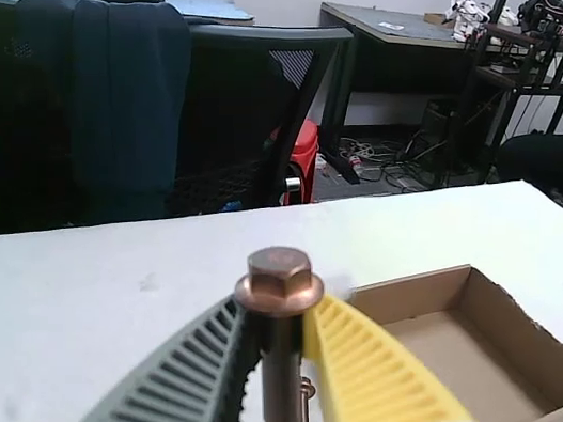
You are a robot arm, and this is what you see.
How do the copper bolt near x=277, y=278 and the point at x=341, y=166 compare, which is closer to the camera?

Of the copper bolt near x=277, y=278 and the point at x=341, y=166, nearest the camera position is the copper bolt near x=277, y=278.

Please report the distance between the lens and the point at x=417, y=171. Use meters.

In camera coordinates, the point at x=417, y=171 has a depth of 2.802m.

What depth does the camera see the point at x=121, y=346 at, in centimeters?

Measured from the camera, the point at x=121, y=346 is 38.1cm away.

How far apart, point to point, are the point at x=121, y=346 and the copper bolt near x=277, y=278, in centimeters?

The 3D distance between the point at x=121, y=346 and the copper bolt near x=277, y=278 comes to 31.2cm.

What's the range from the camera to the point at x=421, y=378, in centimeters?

Looking through the camera, the point at x=421, y=378 is about 8.3cm away.

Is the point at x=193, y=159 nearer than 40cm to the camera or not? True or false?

false

